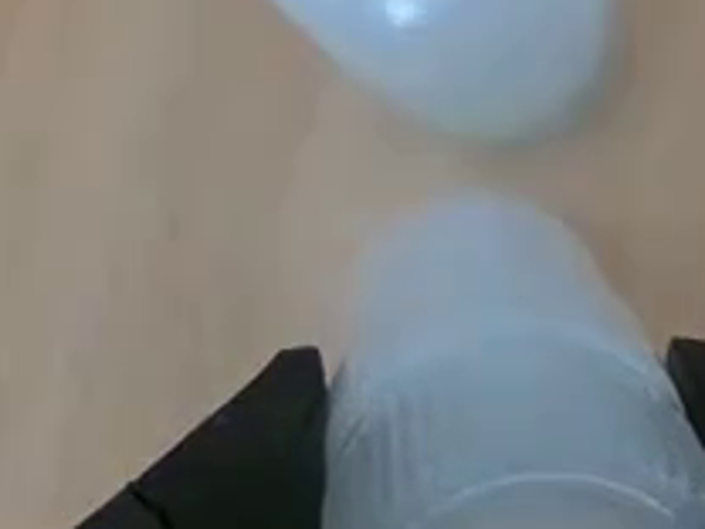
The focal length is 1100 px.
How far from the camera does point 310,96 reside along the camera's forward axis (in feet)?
0.49

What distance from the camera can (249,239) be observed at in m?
0.15

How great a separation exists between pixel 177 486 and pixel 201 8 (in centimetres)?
9.1

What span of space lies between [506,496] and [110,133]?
9.8 centimetres

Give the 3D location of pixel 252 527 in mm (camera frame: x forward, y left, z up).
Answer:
(72, 6, -17)

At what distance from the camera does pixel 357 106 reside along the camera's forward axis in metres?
0.15

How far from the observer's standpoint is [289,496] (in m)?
0.08

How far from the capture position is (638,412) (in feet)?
0.27

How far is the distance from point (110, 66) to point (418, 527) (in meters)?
0.10

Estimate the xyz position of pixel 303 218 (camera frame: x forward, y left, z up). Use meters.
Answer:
(0.148, 0.006, 0.006)

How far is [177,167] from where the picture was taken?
153mm

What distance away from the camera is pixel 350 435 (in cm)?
8.8

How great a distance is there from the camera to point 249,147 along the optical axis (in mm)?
150

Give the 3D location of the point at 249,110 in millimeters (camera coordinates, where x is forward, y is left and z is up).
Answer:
(150, 14, 21)

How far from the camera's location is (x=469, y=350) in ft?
0.29
